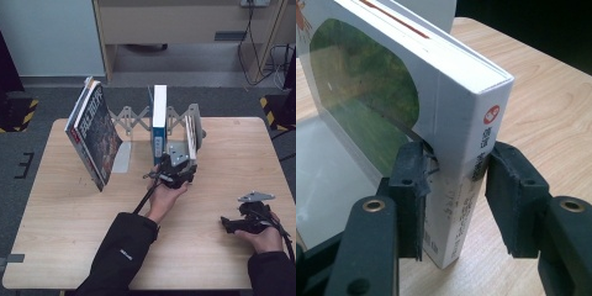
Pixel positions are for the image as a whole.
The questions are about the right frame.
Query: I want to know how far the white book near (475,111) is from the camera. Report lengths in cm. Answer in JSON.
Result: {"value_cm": 7.1}
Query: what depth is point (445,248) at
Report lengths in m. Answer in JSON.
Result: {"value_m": 0.131}
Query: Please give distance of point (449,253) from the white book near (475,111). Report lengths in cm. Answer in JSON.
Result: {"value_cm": 9.9}
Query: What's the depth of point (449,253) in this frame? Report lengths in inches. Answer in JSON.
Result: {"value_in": 5.7}
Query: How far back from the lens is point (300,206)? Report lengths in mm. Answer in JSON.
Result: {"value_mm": 178}
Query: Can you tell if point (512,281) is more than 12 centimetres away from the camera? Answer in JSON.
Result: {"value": true}
